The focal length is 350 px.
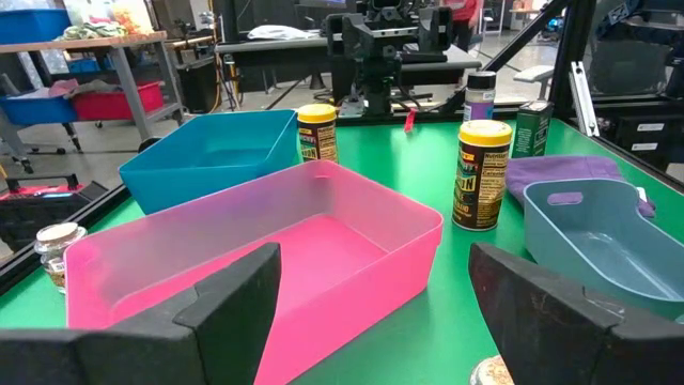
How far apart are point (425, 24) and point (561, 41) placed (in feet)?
1.15

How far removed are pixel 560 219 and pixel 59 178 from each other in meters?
2.18

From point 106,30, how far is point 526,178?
3241 millimetres

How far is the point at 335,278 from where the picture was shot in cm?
31.7

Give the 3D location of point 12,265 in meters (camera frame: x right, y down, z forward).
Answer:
(-0.338, 0.071, 0.348)

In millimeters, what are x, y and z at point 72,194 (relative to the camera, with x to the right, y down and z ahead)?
(-1310, -9, 1643)

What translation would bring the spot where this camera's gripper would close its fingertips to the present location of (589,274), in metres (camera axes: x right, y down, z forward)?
(0.154, 0.034, 0.121)

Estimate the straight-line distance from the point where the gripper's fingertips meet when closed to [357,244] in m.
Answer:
0.25

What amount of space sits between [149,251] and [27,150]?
4.49 m

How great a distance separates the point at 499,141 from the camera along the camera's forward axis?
0.32m

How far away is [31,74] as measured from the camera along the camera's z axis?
3.25 meters

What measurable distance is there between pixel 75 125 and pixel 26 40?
1.91 m

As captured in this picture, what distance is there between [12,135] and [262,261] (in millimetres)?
4134

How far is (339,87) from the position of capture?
108.5 centimetres

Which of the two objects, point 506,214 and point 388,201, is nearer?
point 388,201

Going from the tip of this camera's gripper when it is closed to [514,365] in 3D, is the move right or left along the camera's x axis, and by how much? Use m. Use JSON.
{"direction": "right", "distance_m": 0.031}

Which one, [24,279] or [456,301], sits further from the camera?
[24,279]

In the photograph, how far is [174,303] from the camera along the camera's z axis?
0.220 feet

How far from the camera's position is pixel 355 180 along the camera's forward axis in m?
0.35

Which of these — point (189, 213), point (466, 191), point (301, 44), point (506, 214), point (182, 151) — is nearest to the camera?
point (189, 213)

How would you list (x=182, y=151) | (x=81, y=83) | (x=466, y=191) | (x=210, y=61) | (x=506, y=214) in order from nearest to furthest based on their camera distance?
(x=466, y=191), (x=506, y=214), (x=182, y=151), (x=81, y=83), (x=210, y=61)

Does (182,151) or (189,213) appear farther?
(182,151)

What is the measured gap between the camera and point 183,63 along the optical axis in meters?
4.63

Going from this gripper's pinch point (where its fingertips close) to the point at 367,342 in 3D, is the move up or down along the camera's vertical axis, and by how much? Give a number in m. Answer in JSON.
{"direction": "down", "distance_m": 0.089}

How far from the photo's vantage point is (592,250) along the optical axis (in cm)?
32.5

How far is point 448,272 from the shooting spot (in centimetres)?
31.4

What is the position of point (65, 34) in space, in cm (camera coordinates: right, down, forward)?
(-211.9, -122.1, 259.7)
